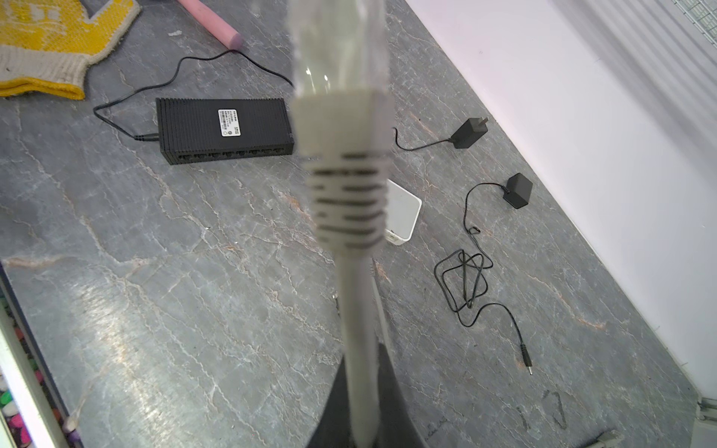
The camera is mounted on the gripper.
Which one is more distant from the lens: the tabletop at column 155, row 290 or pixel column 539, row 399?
It's pixel column 539, row 399.
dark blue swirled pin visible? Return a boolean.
false
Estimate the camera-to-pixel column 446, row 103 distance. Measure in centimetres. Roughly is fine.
Depth: 49 cm.
